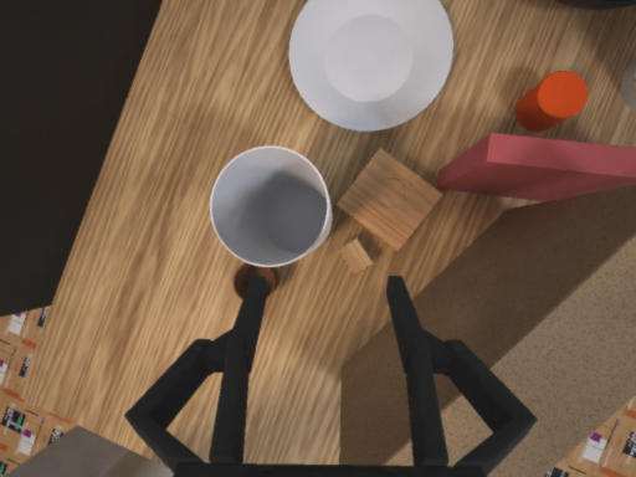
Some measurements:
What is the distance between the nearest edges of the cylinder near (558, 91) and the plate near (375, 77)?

7.9 cm

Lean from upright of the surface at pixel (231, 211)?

1°

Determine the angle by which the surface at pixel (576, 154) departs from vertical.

90°

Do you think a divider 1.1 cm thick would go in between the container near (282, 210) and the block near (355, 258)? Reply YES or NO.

YES

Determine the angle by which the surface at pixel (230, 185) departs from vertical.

1°

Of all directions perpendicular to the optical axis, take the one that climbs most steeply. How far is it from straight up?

85°

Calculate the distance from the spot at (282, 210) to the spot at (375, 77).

17.4 cm

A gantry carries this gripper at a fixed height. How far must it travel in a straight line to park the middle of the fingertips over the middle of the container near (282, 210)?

6.4 cm

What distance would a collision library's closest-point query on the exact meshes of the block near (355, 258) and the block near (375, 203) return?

1.4 cm

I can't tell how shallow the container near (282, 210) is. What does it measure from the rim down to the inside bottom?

12.6 cm

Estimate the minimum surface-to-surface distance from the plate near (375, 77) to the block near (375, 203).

1.9 cm

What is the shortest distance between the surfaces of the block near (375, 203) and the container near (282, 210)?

0.6 cm

